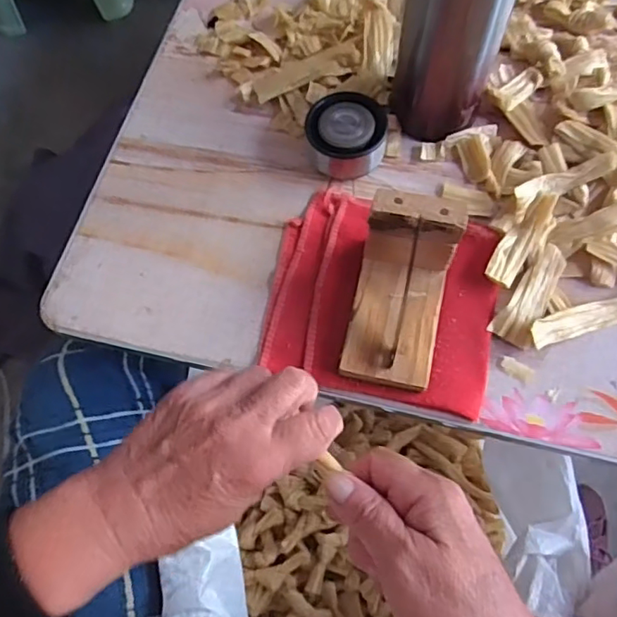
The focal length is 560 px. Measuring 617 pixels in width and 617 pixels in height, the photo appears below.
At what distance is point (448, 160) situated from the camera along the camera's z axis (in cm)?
46.8

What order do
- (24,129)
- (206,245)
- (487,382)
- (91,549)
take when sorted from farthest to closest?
(24,129) → (206,245) → (487,382) → (91,549)

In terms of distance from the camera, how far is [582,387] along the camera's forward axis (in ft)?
1.288

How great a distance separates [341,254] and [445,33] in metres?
0.172

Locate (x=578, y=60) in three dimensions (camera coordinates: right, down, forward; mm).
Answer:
(238, -218, 495)

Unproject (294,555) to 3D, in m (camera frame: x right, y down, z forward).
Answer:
(-0.015, 0.248, 0.565)

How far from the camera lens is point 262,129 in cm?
49.4

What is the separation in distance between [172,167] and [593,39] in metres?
0.400

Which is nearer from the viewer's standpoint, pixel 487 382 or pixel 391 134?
pixel 487 382

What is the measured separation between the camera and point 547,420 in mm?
384

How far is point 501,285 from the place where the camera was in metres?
0.409

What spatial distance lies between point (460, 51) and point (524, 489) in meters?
0.358

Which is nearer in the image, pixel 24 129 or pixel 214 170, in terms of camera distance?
pixel 214 170

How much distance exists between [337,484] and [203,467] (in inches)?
2.63

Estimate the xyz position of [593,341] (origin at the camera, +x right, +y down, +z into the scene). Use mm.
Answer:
(204, 24, 402)

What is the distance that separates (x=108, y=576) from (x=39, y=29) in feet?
4.449

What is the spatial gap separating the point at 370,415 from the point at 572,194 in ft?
1.170

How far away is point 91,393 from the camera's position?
463mm

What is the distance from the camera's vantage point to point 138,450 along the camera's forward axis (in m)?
0.289

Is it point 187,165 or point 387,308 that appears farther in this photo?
point 187,165

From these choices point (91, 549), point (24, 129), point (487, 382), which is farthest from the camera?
point (24, 129)

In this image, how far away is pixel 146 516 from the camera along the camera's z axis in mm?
275

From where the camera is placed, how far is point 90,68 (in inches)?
47.50
